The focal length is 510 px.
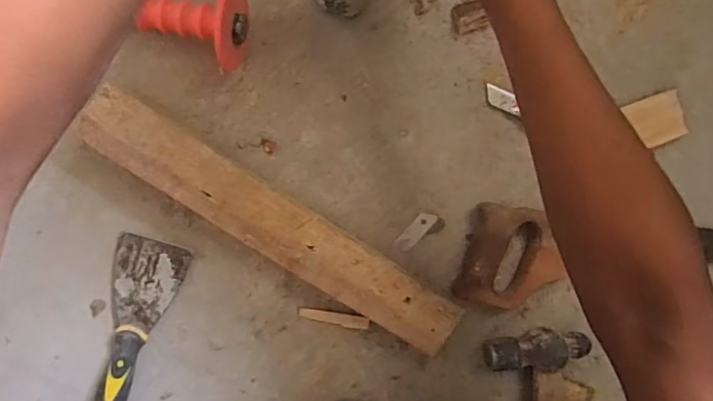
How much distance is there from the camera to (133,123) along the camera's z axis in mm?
459

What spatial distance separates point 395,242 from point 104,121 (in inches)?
11.96

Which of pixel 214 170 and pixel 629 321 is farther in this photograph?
pixel 214 170

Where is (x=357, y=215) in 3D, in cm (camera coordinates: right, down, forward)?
(0.1, 1.5, 53.0)

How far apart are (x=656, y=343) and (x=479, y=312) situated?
0.26m

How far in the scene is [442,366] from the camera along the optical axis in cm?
55.1

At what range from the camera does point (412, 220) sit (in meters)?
0.54

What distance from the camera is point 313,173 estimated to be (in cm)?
52.2

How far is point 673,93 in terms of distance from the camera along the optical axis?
0.54m

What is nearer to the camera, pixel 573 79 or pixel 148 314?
pixel 573 79

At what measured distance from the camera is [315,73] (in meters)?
0.51

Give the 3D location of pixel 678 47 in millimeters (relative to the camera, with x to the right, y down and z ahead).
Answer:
(344, -164, 553)

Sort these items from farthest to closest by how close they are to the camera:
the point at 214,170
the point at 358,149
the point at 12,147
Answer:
the point at 358,149 > the point at 214,170 > the point at 12,147

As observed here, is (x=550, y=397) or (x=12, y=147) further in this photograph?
(x=550, y=397)

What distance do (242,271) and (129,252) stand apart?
4.44 inches

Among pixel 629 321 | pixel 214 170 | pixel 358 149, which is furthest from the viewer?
pixel 358 149

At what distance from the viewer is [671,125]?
528mm

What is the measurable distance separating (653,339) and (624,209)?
7.7cm

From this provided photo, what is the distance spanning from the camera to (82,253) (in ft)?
1.62

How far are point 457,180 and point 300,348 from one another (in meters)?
0.24

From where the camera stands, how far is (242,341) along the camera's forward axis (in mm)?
528

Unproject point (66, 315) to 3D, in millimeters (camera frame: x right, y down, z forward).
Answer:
(-290, 115, 499)
